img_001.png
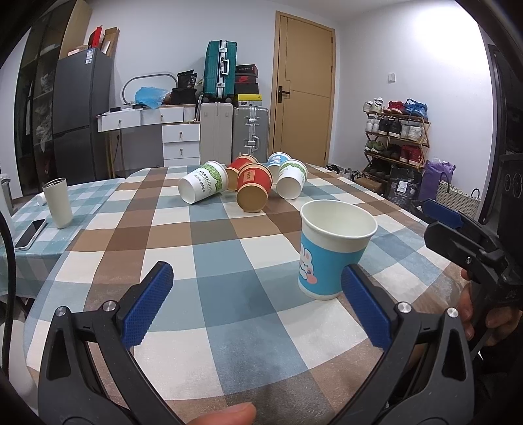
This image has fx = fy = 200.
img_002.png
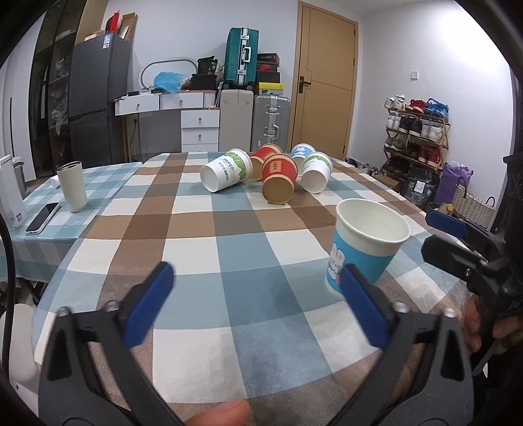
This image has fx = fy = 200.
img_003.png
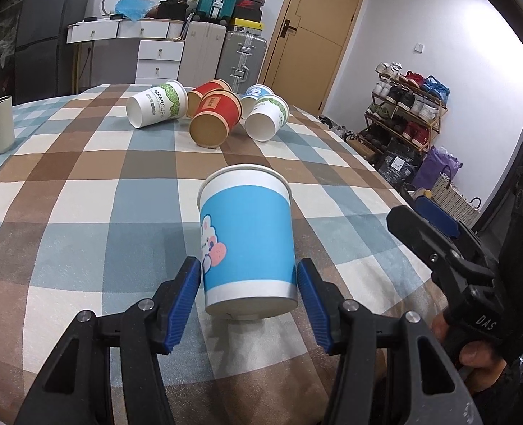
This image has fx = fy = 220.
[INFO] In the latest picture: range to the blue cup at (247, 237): 0.115 meters.
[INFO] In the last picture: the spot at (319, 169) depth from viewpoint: 0.349 meters.
